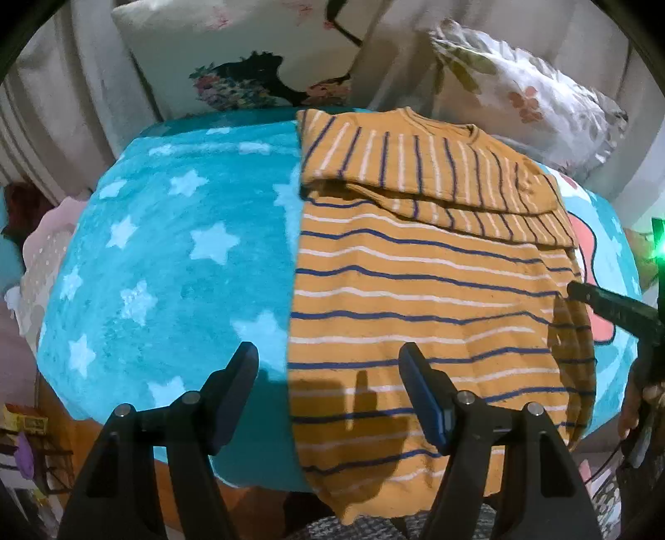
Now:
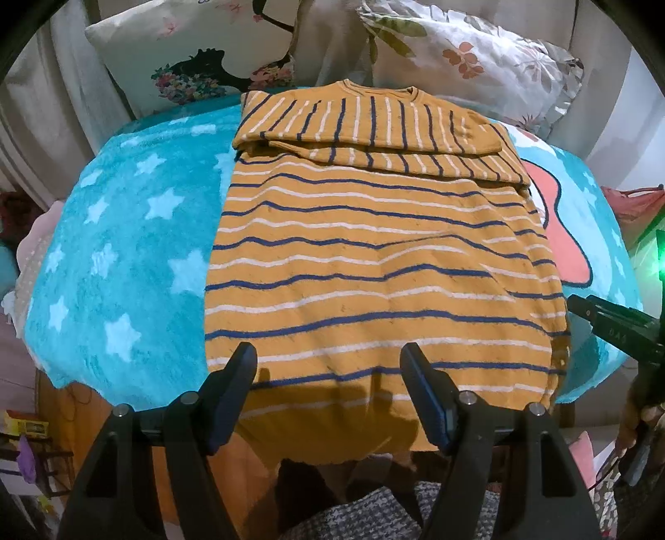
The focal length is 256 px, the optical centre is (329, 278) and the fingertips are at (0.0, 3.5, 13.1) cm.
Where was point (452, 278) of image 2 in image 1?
[522, 357]
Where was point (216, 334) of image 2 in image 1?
[306, 420]
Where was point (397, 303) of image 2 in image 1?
[484, 386]
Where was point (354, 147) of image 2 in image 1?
[435, 202]
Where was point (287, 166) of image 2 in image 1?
[369, 218]
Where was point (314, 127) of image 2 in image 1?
[394, 172]
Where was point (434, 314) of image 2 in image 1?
[510, 393]
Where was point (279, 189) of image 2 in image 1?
[365, 249]
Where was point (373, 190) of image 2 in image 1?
[455, 256]
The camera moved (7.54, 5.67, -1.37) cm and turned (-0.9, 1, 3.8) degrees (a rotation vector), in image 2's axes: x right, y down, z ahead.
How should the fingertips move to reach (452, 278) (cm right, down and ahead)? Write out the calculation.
In image 1: (522, 357)
Lens distortion: too large to triangulate
Estimated depth ~ 19.2 cm
Right of the camera ~ 10.1 cm
Down from the camera ~ 0.1 cm
Offset = (right, down, depth) - fingertips = (10.1, 0.1, 19.2) - (0.0, 3.5, 13.1) = (10.1, -3.4, 6.1) cm
Would closing now pinch that exact spot? no
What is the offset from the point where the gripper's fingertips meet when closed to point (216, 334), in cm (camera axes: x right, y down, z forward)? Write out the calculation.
In image 1: (306, 420)
Lens distortion: too large to triangulate
Estimated depth ~ 18.1 cm
Right of the camera ~ -8.7 cm
Down from the camera ~ 4.3 cm
Offset = (right, down, depth) - fingertips = (-8.7, 4.3, 18.1) - (0.0, 3.5, 13.1) = (-8.7, 0.8, 5.0) cm
Would closing now pinch that exact spot? no
